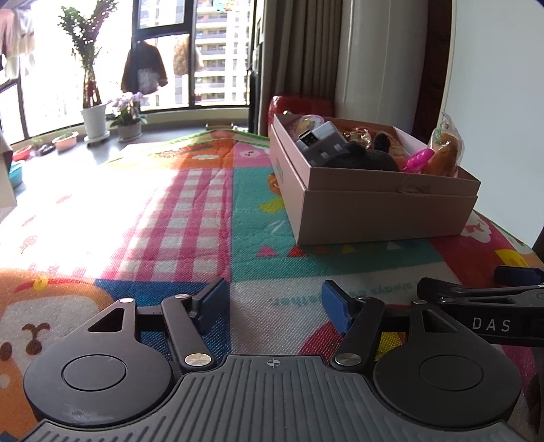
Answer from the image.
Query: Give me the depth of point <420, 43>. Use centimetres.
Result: 68.8
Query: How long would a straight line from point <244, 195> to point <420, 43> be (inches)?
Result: 39.7
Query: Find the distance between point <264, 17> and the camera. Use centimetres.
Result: 79.0
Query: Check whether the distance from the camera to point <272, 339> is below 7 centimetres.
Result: No.
